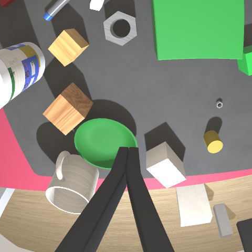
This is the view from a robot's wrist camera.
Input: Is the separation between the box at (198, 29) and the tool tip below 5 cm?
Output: no
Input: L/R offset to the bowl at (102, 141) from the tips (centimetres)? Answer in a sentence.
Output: The off-center distance of the bowl at (102, 141) from the gripper centerline is 6.6 cm to the left.
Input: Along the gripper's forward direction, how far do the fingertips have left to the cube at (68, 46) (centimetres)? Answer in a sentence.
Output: The approach-axis offset between the TCP and the cube at (68, 46) is 12.8 cm.
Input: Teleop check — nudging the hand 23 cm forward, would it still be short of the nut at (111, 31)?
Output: no
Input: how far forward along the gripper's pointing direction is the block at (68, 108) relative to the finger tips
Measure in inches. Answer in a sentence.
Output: The axial distance from the jaws to the block at (68, 108) is 4.7 in.
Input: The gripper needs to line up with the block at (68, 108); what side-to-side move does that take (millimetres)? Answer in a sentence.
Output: The side offset from the fingertips to the block at (68, 108) works out to 92 mm to the left.
